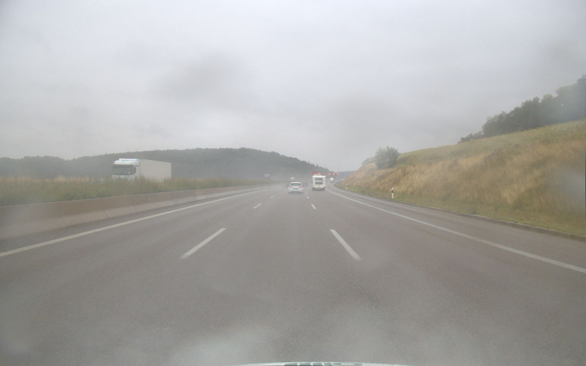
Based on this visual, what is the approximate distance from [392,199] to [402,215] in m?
21.3

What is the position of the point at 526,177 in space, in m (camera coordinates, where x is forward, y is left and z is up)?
(28.21, -13.07, 0.13)

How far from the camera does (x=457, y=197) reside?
3488 centimetres

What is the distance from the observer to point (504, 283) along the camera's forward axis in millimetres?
7635

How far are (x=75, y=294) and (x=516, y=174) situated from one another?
28852mm

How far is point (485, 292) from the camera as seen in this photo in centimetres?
701

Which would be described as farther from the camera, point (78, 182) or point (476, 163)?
point (476, 163)

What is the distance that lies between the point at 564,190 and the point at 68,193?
2111 cm

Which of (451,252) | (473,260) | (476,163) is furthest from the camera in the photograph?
(476,163)

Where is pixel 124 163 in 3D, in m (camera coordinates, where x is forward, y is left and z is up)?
(58.16, 20.38, 1.84)

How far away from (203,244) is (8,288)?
519cm

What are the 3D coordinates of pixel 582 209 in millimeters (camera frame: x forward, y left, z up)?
(19979, -11523, -1138)

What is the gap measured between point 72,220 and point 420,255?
443 inches

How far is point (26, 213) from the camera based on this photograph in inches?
521

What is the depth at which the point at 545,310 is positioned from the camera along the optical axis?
5983mm

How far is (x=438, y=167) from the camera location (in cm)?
5055

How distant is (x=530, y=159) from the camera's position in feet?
104

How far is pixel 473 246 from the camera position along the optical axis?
39.4ft

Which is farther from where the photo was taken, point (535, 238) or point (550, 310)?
point (535, 238)

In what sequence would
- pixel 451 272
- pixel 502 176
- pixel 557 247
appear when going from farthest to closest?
pixel 502 176 → pixel 557 247 → pixel 451 272

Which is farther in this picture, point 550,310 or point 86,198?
point 86,198

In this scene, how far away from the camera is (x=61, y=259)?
31.1 feet

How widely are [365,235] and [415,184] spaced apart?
3870 cm
